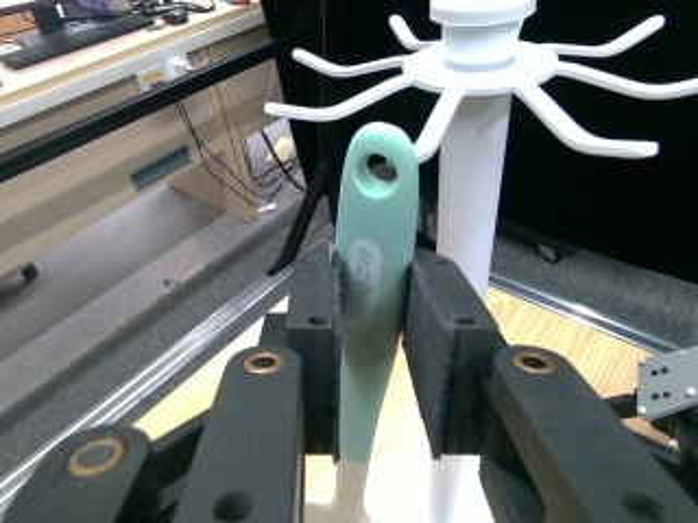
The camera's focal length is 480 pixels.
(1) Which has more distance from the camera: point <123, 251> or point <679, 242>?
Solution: point <123, 251>
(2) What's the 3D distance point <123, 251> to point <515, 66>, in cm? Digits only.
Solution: 190.5
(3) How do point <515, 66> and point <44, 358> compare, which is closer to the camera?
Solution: point <515, 66>
